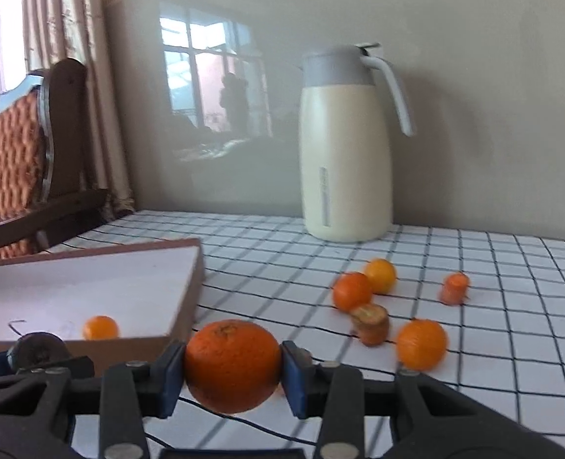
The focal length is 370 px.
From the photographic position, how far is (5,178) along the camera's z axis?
0.751m

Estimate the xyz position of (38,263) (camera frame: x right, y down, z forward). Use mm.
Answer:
(-322, 40, 409)

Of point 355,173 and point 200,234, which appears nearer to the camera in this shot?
point 355,173

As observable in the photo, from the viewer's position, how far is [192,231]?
617 mm

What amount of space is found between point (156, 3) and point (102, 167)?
41.8 centimetres

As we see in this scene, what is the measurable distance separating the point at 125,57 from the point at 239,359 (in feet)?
2.836

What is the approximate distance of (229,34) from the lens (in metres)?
0.638

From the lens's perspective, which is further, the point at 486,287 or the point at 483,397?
the point at 486,287

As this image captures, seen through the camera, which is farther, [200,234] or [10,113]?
[10,113]

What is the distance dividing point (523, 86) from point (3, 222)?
93.2cm

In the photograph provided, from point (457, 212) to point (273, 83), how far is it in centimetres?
38.7

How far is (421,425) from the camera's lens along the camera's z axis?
0.062m

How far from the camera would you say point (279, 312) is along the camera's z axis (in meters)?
0.344

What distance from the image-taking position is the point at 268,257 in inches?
18.88

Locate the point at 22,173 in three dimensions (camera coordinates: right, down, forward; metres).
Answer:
(-0.607, -0.148, 0.703)

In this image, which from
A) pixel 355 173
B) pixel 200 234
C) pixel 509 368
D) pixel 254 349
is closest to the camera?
pixel 254 349

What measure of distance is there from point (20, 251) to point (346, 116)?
0.754m

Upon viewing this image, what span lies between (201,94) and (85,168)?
35.7cm

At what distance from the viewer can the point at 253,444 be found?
190mm

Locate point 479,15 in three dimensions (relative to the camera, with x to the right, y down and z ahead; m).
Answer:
(0.322, -0.341, 0.446)

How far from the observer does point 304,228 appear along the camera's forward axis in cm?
58.5

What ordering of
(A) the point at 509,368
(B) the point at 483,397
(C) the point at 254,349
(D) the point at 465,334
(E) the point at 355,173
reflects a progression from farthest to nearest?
(E) the point at 355,173, (D) the point at 465,334, (A) the point at 509,368, (B) the point at 483,397, (C) the point at 254,349

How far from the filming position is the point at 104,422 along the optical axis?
2.31 inches
